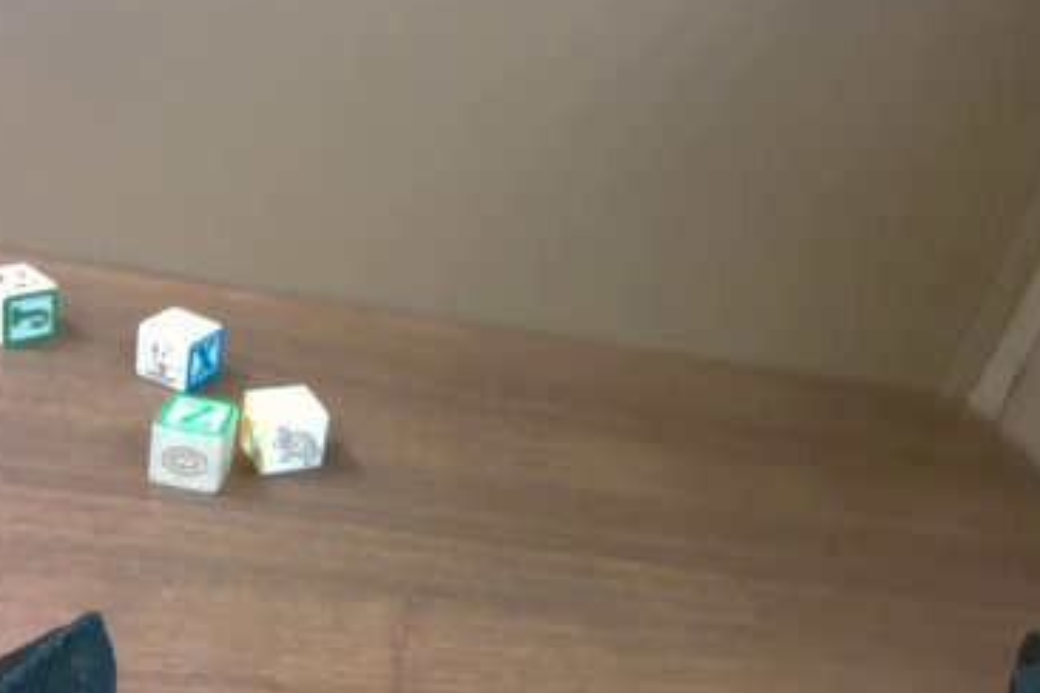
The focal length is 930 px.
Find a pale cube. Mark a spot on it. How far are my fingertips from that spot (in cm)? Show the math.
Where the fingertips would meet: pixel (559, 676), depth ≈ 9.5 cm
Pale cube: pixel (282, 413), depth ≈ 43.3 cm
Ahead = object depth - fingertip depth = 43.3 - 9.5 = 33.8 cm
Right of the fingertips ≈ -13.1 cm
Down from the fingertips ≈ 0.0 cm
Total distance = sqrt(ahead^2 + right^2 + down^2) = sqrt(33.8^2 + (-13.1)^2 + 0.0^2) = 36.2 cm
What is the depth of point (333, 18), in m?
0.545
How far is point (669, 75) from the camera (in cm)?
59.8
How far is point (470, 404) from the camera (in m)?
0.544
